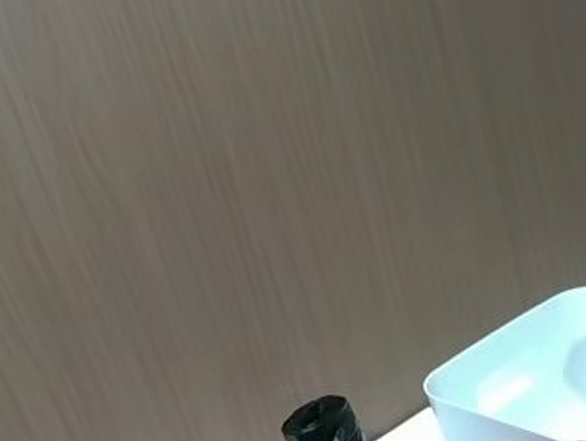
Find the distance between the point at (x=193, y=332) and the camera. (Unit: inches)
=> approximately 22.1 in
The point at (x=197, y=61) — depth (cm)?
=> approximately 55.5 cm
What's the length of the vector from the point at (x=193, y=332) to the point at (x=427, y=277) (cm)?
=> approximately 24.5 cm
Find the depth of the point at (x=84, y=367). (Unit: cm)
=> approximately 51.3 cm
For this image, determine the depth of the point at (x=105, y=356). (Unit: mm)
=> approximately 522 mm
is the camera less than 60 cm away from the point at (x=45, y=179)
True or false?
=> true
